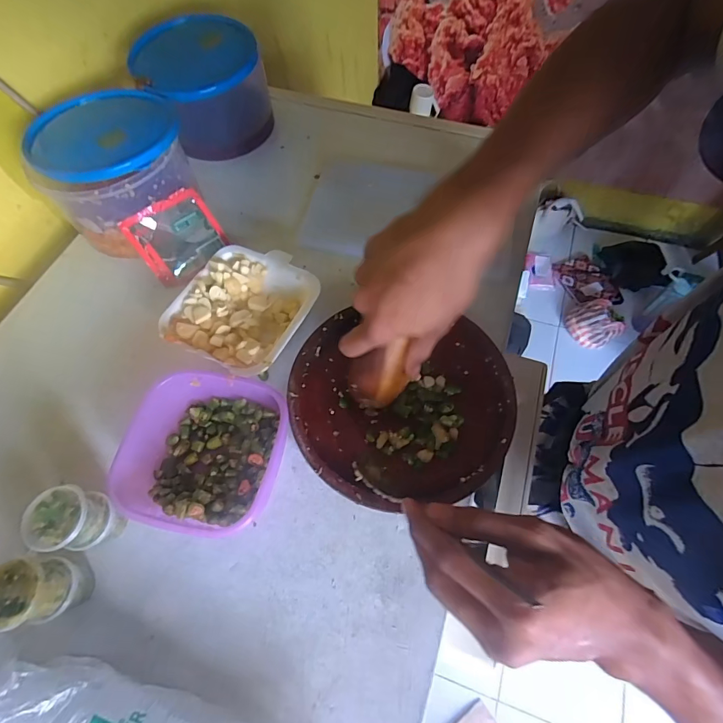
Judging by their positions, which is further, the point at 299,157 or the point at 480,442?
the point at 299,157

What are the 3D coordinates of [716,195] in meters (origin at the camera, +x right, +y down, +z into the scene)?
(1.259, -0.590, 1.419)

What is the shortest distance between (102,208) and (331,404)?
0.298 m

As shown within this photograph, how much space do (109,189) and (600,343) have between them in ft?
4.888

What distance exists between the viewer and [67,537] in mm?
274

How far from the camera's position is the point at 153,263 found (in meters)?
0.428

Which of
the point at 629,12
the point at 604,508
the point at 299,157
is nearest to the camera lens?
the point at 629,12

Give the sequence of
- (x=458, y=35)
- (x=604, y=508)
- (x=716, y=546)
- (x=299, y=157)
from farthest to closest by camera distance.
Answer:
(x=458, y=35), (x=299, y=157), (x=604, y=508), (x=716, y=546)

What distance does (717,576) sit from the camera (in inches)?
8.69

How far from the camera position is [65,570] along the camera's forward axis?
288 millimetres

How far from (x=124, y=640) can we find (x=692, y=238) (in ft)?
6.756

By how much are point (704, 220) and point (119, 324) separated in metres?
1.942

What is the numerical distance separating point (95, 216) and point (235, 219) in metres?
0.144

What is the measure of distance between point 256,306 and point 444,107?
1.415 m

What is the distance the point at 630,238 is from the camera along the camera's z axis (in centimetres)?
165.1

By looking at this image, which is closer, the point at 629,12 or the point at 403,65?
the point at 629,12

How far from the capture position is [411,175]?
19.57 inches

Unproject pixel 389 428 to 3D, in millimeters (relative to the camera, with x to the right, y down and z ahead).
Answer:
(24, 59, 349)

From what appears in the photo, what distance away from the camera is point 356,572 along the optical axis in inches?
12.37

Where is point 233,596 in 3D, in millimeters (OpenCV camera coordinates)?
(-98, 180, 306)

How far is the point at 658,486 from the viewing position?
263 millimetres

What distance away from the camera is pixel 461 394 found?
0.358 m

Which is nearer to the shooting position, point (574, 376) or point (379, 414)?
point (379, 414)
